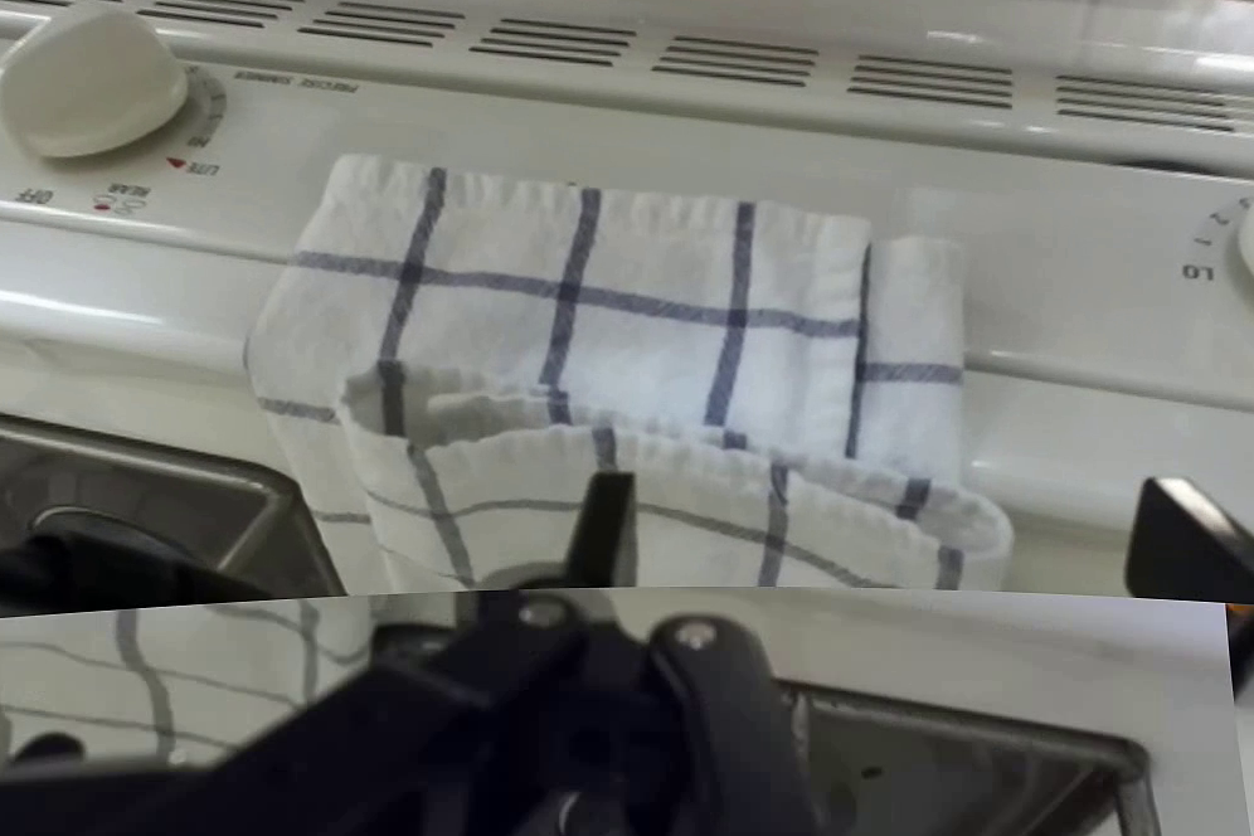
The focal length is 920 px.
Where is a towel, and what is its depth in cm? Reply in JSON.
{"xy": [528, 333], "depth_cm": 19.9}
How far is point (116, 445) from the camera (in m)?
0.26
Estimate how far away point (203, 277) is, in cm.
22.3
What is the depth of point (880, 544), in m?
0.19
